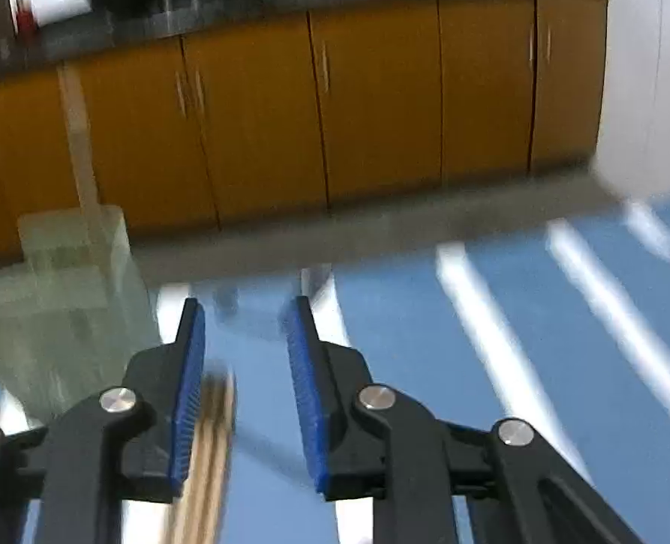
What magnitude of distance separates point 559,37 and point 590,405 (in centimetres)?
151.5

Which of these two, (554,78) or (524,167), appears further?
(524,167)

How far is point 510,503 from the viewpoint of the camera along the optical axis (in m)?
0.06

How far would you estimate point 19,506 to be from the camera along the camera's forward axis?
0.193ft

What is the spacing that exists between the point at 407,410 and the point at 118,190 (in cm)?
153.3

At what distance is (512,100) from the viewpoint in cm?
147.1

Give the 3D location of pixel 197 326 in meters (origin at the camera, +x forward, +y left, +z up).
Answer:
(0.108, 0.033, -0.014)

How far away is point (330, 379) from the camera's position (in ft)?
0.30

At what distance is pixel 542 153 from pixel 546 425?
159.7 cm

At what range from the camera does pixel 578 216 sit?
1518 millimetres

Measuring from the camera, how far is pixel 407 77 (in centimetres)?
135.5

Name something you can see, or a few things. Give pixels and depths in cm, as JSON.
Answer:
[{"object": "striped cloth", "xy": [587, 387], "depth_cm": 31.4}, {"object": "perforated utensil holder", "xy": [65, 303], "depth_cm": 21.6}]

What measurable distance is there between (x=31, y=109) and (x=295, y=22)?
87.7 cm

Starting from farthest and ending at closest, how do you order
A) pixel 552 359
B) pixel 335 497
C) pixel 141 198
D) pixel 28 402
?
pixel 141 198 → pixel 552 359 → pixel 28 402 → pixel 335 497

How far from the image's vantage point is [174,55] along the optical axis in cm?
116.7

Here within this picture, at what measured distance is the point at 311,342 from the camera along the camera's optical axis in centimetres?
10.1

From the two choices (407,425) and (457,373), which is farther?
(457,373)

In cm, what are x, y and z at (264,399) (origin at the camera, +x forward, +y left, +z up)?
(33.3, 4.9, -9.6)
